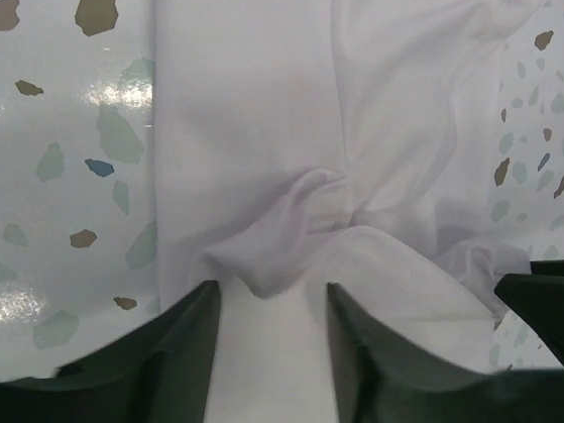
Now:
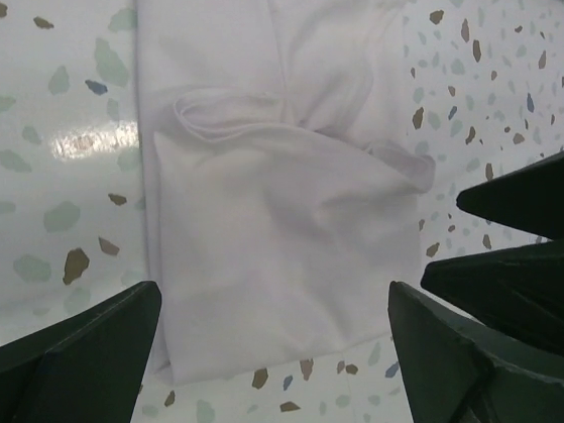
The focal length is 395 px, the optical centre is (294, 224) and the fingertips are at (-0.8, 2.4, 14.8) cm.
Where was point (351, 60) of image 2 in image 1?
[432, 113]
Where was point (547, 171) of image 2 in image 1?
out of view
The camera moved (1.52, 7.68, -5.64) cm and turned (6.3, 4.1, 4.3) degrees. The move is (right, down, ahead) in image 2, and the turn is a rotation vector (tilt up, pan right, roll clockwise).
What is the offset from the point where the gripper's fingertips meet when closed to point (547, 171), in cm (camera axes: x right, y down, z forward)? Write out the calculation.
In image 1: out of view, so can't triangulate
Depth by eye ≈ 22.9 cm
Right of the camera ≈ 14.9 cm
Down from the camera ≈ -3.1 cm
Offset = (right, down, depth) - fingertips = (14.9, -3.1, 22.9) - (-0.8, 2.4, 14.8) = (15.7, -5.5, 8.1) cm
Between the fingers? no
